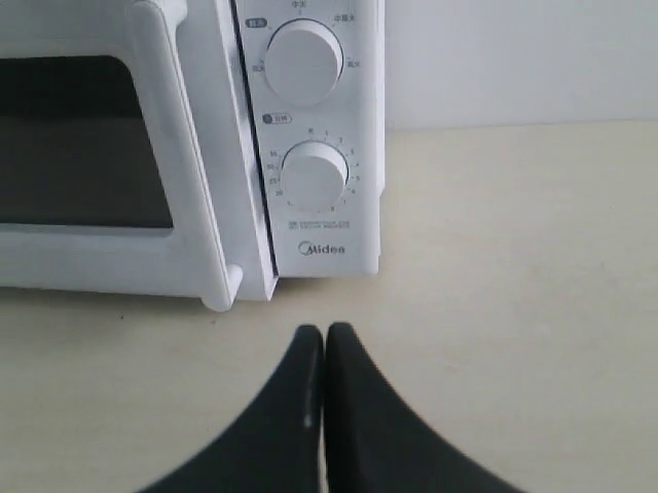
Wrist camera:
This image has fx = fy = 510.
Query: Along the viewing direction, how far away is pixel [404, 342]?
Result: 14.5 inches
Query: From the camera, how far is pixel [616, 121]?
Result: 26.1 inches
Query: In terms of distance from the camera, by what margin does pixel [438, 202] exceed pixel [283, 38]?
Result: 9.3 inches
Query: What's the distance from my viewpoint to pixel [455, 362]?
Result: 13.7 inches
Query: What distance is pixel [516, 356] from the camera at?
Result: 13.7 inches
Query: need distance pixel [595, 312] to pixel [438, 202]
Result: 7.6 inches
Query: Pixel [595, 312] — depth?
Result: 14.9 inches
